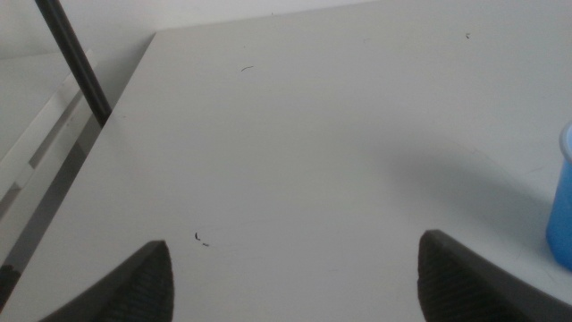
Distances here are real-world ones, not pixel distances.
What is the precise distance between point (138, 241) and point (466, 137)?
0.900 feet

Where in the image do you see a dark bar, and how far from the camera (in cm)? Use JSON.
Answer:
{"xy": [77, 58], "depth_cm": 40.7}

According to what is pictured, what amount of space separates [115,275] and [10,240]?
37.2 cm

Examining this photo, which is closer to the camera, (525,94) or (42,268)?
(42,268)

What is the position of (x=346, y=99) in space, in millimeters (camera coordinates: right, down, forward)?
(61, -62, 408)

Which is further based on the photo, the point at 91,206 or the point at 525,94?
the point at 525,94

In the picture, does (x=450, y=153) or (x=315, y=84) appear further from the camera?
(x=315, y=84)

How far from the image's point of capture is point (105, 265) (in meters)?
0.286

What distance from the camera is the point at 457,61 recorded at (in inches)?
17.18

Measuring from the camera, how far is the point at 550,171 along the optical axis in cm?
30.0

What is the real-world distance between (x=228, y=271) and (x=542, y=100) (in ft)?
1.024

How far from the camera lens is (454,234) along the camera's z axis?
0.876ft

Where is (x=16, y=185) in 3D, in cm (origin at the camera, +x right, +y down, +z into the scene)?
(-27.1, 2.5, 41.0)

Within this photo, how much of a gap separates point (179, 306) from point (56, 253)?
116 millimetres

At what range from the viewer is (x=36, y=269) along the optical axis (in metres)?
0.291

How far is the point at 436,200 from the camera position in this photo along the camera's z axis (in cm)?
29.1

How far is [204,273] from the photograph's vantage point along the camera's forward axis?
0.269 metres

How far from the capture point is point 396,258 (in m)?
0.258
